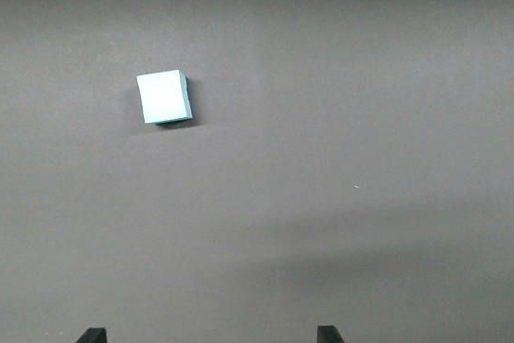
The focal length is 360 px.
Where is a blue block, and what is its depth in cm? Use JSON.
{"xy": [164, 94], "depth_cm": 48.3}
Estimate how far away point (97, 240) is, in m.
0.576
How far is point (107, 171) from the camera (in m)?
0.554
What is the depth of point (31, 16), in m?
0.507
